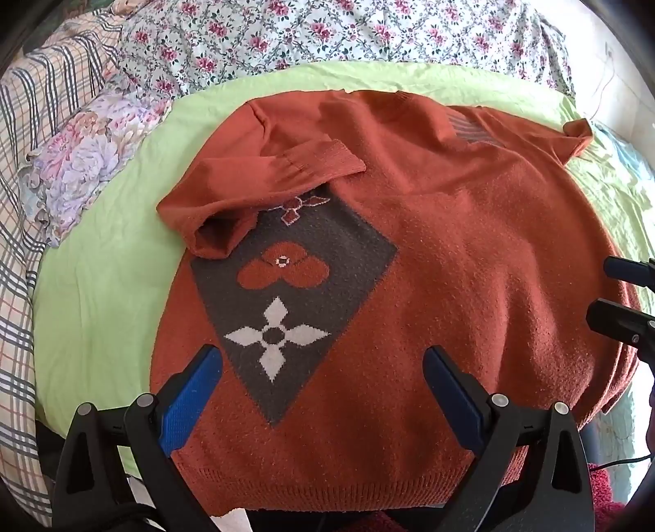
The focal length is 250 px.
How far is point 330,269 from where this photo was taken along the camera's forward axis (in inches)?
7.45

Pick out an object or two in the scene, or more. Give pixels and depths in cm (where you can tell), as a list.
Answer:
- floral quilt (327,32)
- light green sheet (102,307)
- plaid blanket (15,225)
- rust-orange knit sweater (450,254): 17.5 cm
- purple floral pillow (82,163)
- dark red fabric (606,493)

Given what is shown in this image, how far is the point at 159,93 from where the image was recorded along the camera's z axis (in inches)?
18.75

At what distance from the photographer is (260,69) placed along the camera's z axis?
1.538 ft

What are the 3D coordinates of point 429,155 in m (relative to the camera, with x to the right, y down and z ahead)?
(0.129, -0.144, 0.262)

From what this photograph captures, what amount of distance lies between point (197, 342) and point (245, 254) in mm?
84

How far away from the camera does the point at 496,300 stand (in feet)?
0.49

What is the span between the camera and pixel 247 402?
14.3 cm

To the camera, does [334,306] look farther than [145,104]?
No

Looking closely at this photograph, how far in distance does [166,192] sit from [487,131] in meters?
0.45

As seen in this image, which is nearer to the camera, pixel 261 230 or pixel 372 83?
pixel 261 230

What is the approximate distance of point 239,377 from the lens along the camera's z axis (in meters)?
0.15

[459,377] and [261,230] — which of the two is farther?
[261,230]

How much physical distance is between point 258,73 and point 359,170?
50.4cm

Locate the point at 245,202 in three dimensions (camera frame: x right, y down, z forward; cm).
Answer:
(-6.8, -6.3, 20.8)

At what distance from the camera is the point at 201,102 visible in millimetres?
451

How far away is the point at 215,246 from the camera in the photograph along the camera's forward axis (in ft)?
0.69

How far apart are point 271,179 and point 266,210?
0.04 m
